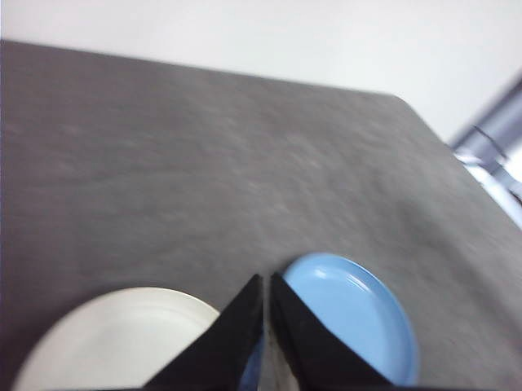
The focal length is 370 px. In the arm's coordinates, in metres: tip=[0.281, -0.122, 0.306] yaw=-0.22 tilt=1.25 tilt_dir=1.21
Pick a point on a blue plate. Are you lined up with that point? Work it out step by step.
Blue plate: pixel (352, 303)
Spot straight below the gripper: below the image
Gap right in the image ≈ 0.239 m
Gap up in the image ≈ 0.219 m
Image right, in the arm's axes = (cos(yaw), sin(yaw)) = (cos(-0.22), sin(-0.22)) = (0.976, -0.218)
Image up, in the arm's axes = (-sin(yaw), cos(yaw)) = (0.218, 0.976)
Move = gap right × image right + gap up × image up = 0.239 × (0.976, -0.218) + 0.219 × (0.218, 0.976) = (0.281, 0.162) m
Goal = tip + move = (0.281, -0.122) + (0.281, 0.162) = (0.562, 0.040) m
Length of the move = √(0.281² + 0.162²) = 0.324 m
Lined up (within 0.02 m)? 0.324 ≥ 0.02, so no
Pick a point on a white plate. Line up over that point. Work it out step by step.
White plate: pixel (111, 344)
Spot straight below the gripper: below the image
Gap right in the image ≈ -0.051 m
Gap up in the image ≈ 0.103 m
Image right, in the arm's axes = (cos(yaw), sin(yaw)) = (cos(-0.22), sin(-0.22)) = (0.976, -0.218)
Image up, in the arm's axes = (-sin(yaw), cos(yaw)) = (0.218, 0.976)
Move = gap right × image right + gap up × image up = -0.051 × (0.976, -0.218) + 0.103 × (0.218, 0.976) = (-0.027, 0.112) m
Goal = tip + move = (0.281, -0.122) + (-0.027, 0.112) = (0.254, -0.010) m
Length of the move = √((-0.027)² + 0.112²) = 0.115 m
Lined up to begin with (within 0.02 m)? 0.115 ≥ 0.02, so no
